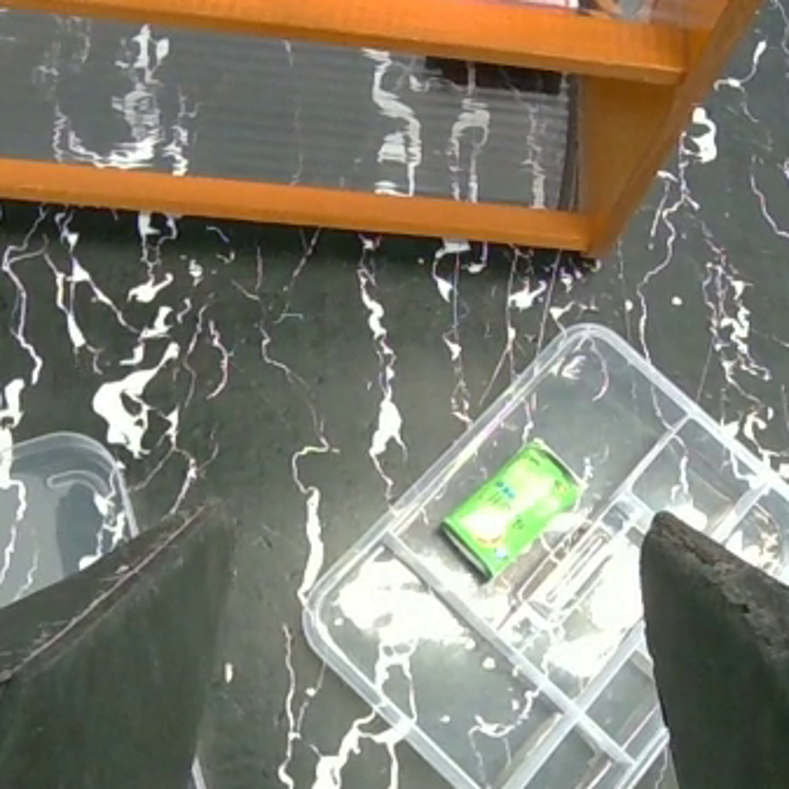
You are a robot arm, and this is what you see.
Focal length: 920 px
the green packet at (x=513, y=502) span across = 35 millimeters
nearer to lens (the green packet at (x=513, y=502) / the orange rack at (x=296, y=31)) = the orange rack
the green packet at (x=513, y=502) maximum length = 62 millimeters
